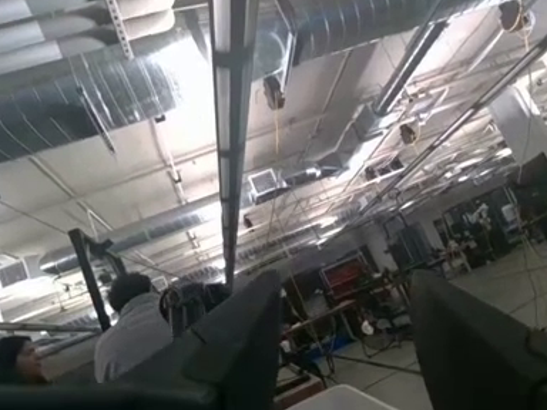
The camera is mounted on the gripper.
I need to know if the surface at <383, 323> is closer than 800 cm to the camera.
yes
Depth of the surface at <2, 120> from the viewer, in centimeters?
236.9 cm
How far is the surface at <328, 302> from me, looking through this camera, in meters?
5.581 m
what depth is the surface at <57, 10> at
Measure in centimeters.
218.9 cm
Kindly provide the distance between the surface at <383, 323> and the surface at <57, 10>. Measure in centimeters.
461.8 cm
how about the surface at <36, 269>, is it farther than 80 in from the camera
yes
